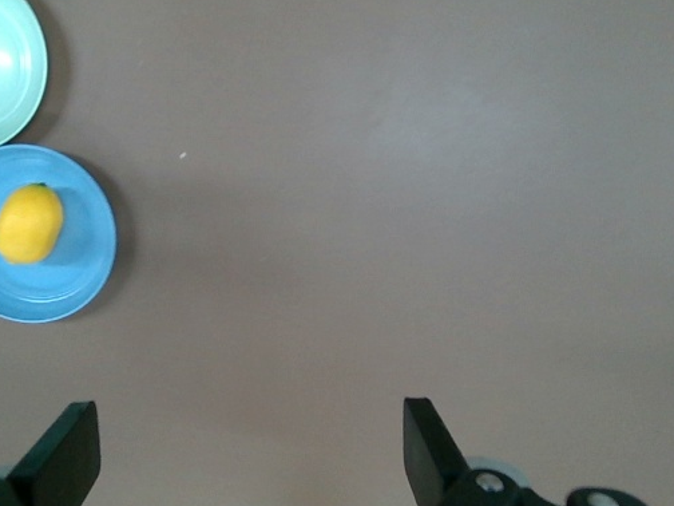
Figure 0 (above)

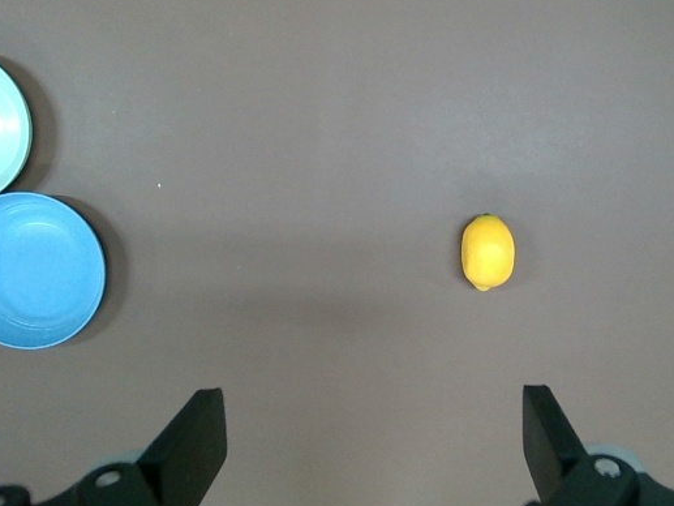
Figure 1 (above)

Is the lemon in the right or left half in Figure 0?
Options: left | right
left
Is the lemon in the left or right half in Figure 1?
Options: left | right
right
